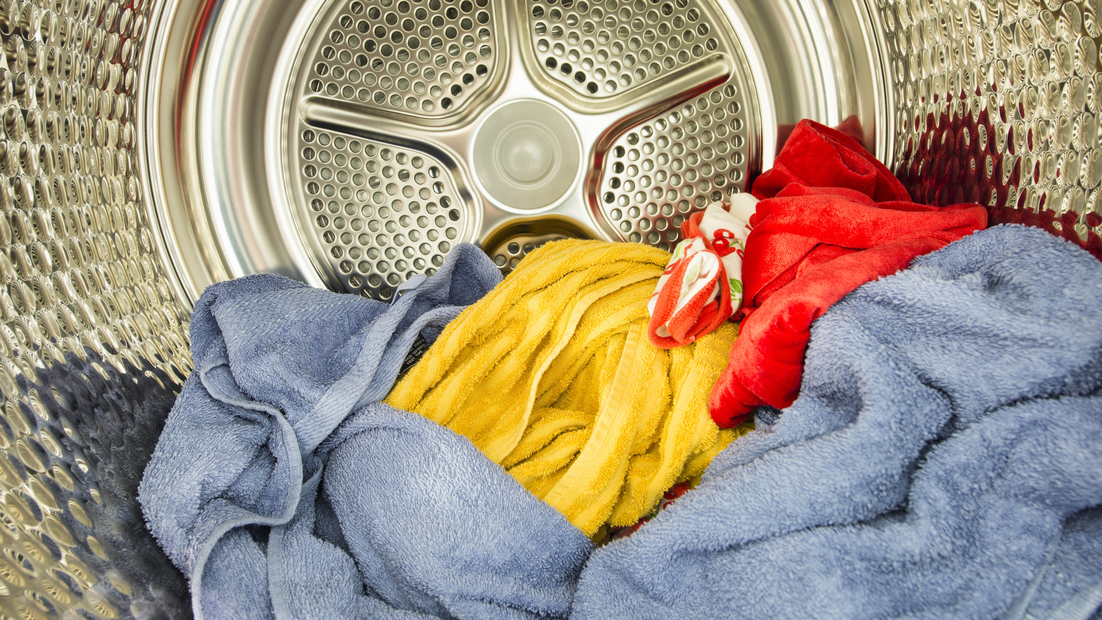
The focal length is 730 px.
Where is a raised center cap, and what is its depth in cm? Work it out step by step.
Location: (527, 155)
Edge pixels: (526, 209), (528, 100)
Apparent size = sqrt((528 - 526)^2 + (209 - 100)^2) = 109 px
Physical size: about 9.9 cm
Distance from the camera = focal length * physical size / apparent size = 730 * 9.9 / 109 = 66.3 cm
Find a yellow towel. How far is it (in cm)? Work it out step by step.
Location: (575, 382)
Edge pixels: (450, 326), (721, 448)
Apparent size = sqrt((721 - 450)^2 + (448 - 326)^2) = 297 px
Physical size: about 20.5 cm
Distance from the camera = focal length * physical size / apparent size = 730 * 20.5 / 297 = 50.4 cm
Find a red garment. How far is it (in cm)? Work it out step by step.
Location: (818, 257)
Edge pixels: (712, 416), (879, 162)
Apparent size = sqrt((879 - 712)^2 + (416 - 162)^2) = 304 px
Physical size: about 18.6 cm
Distance from the camera = focal length * physical size / apparent size = 730 * 18.6 / 304 = 44.7 cm
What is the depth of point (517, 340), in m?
0.52
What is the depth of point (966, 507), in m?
0.35
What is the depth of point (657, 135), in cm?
66.3
